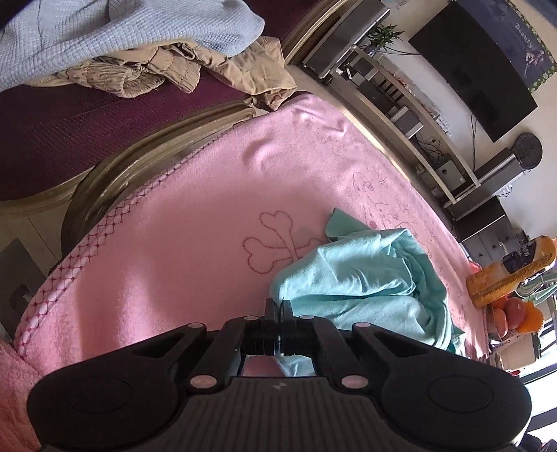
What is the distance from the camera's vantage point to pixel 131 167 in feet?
0.54

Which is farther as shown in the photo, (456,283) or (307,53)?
(307,53)

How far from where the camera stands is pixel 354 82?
1.94 metres

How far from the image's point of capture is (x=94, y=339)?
0.11 m

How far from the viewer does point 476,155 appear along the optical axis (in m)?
1.89

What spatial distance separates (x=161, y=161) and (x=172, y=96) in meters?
0.06

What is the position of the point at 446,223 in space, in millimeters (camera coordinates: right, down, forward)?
(1573, -203, 2102)

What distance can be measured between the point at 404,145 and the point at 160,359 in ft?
8.40

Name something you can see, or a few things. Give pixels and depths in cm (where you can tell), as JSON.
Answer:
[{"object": "orange drink bottle", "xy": [508, 271]}, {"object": "pink blanket", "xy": [181, 250], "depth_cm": 17.7}, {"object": "teal garment", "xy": [365, 289], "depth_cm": 21.2}, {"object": "dark red seat", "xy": [69, 139], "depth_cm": 11.3}, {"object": "grey-blue knit", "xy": [114, 35]}]

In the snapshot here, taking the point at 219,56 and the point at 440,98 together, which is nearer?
the point at 219,56

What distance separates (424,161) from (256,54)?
2.25 metres

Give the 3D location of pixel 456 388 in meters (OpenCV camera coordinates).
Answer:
(0.047, 0.038, 0.049)

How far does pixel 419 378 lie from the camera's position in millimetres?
56

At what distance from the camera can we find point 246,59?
24.2cm

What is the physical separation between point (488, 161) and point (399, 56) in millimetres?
1326

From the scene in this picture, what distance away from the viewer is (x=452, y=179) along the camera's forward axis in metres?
2.02

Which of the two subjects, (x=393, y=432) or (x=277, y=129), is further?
(x=277, y=129)

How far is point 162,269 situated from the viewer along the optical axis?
6.37 inches
